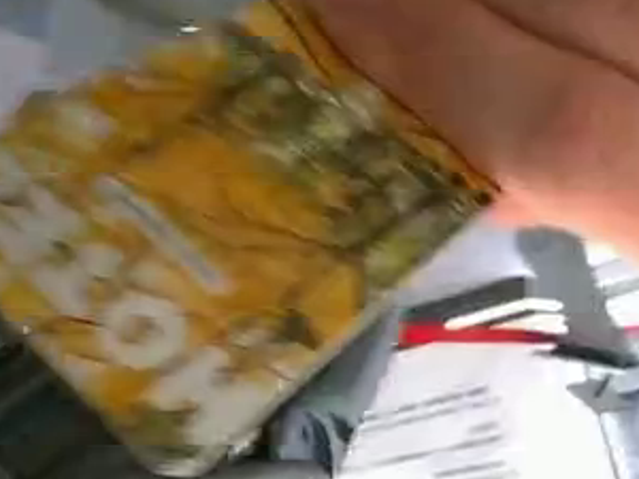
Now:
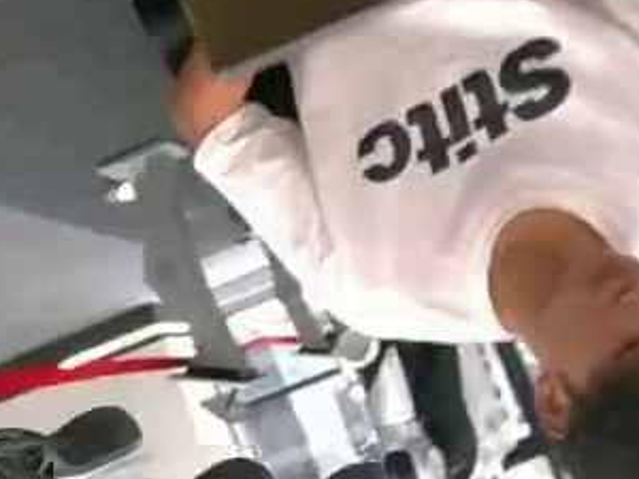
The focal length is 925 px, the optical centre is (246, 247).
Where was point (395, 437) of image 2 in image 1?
out of view
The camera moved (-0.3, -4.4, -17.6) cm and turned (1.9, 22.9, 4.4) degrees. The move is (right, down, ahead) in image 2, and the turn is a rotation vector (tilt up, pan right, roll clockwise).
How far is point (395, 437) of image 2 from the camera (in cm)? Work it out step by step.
Match in image 1: out of view, so can't triangulate
Depth by eye: about 185.6 cm
